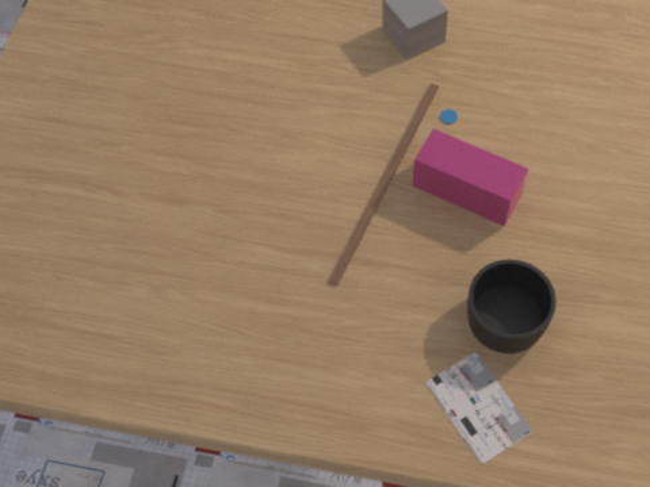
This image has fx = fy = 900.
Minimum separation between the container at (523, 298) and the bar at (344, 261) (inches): 4.7
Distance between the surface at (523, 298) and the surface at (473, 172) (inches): 4.9
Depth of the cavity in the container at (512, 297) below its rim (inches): 1.5
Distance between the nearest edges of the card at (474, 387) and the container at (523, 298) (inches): 0.4
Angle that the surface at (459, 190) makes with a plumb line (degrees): 0
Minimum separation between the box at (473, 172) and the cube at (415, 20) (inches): 4.9
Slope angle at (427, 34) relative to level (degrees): 90
